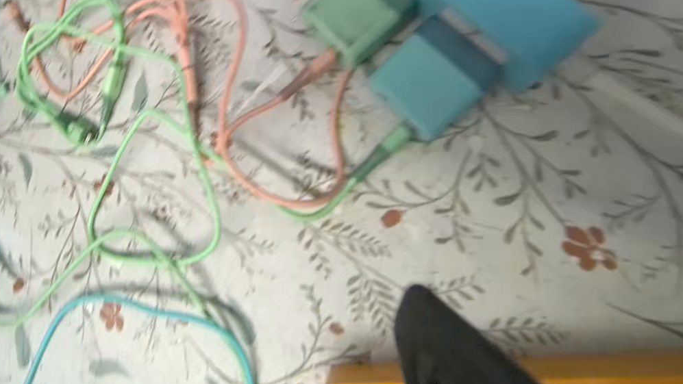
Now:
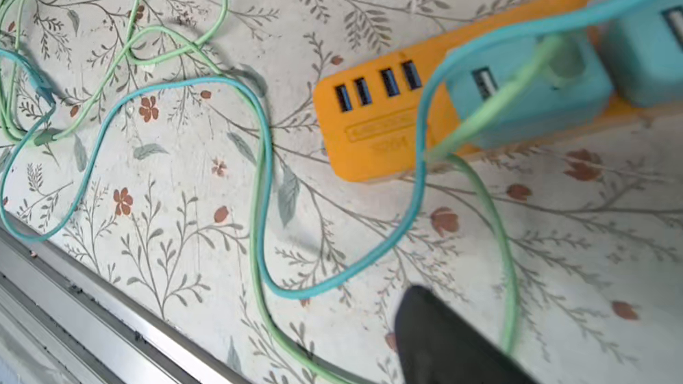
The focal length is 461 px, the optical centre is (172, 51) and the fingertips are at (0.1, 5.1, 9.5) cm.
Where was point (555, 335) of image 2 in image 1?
out of view
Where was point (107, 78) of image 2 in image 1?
[62, 256]
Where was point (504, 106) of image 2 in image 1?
out of view
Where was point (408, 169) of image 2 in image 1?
out of view
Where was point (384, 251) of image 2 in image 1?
out of view
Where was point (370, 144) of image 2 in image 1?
out of view
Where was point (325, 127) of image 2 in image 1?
out of view
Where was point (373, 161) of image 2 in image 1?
out of view
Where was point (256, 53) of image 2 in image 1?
[245, 287]
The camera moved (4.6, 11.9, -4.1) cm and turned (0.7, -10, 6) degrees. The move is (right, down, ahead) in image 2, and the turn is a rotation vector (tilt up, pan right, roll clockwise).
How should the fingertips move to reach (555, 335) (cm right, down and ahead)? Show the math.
In image 1: out of view, so can't triangulate
Estimated depth ≈ 18.2 cm
Right of the camera ≈ 15.2 cm
Down from the camera ≈ 10.5 cm
From the fingertips = (right, down, depth) − fingertips = (15.2, 10.5, 18.2) − (0.1, 5.1, 9.5) = (15.1, 5.4, 8.7) cm
Between the fingers? no
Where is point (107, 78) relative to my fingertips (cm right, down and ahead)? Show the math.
In image 1: (62, 256)
Lens distortion: small
Without the rotation = (62, 256) rotated by (-0.7, 10, -6) degrees = (166, 264)
Shift in y = 264 − 78 = 186 px
Pixels from centre = 264 − 51 = 213 px
Depth = (focal length × move down − pixels from centre × move ahead) ÷ shift = (461 × 11.9 − 213 × (-4.1)) ÷ 186 = (5485.9 − (-873.3)) ÷ 186 = 6359.2 ÷ 186 = 34.2 cm
Right of the camera = (x − centre x) × depth ÷ focal length = (107 − 172) × 34.2 ÷ 461 = -4.8 cm
Down from the camera = (y − centre y) × depth ÷ focal length = (78 − 51) × 34.2 ÷ 461 = 2.0 cm
From the fingertips = (right, down, depth) − fingertips = (-4.8, 2.0, 34.2) − (0.1, 5.1, 9.5) = (-4.9, -3.1, 24.7) cm
Between the fingers? no
